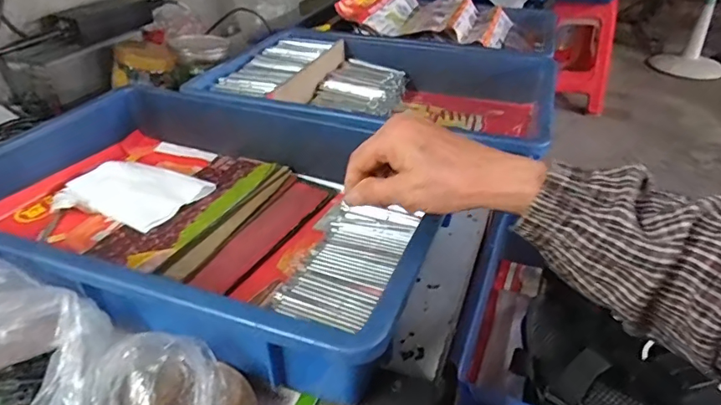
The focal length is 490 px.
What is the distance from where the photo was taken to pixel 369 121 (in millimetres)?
527

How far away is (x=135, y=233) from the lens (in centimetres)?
45.1

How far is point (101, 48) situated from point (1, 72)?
123 millimetres

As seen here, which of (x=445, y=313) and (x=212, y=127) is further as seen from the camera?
(x=212, y=127)

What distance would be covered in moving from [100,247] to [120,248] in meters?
0.017

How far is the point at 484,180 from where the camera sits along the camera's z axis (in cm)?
31.8

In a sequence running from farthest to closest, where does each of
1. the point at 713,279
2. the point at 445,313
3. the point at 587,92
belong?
the point at 587,92 > the point at 445,313 > the point at 713,279

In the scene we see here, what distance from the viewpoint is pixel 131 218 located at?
18.31 inches

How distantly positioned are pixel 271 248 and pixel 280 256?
0.048ft

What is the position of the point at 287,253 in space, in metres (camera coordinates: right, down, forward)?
(-0.067, 0.047, 0.451)

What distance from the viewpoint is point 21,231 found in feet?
1.554

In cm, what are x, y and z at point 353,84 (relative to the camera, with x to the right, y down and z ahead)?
(-1.0, -16.9, 70.6)

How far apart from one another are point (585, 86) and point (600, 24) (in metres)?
0.431

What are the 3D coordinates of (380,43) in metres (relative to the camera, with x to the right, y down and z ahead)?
(0.032, -0.258, 0.804)

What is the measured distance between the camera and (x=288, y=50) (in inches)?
29.20

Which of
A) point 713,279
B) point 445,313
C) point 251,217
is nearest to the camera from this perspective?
point 713,279

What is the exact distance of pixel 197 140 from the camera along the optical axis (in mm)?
613

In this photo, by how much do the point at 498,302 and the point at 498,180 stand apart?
1.036 feet

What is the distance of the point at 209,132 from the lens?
603mm

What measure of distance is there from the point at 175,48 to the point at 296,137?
0.842ft

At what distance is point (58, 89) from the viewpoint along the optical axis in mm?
624

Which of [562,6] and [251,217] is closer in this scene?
[251,217]

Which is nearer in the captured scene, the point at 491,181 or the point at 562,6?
the point at 491,181
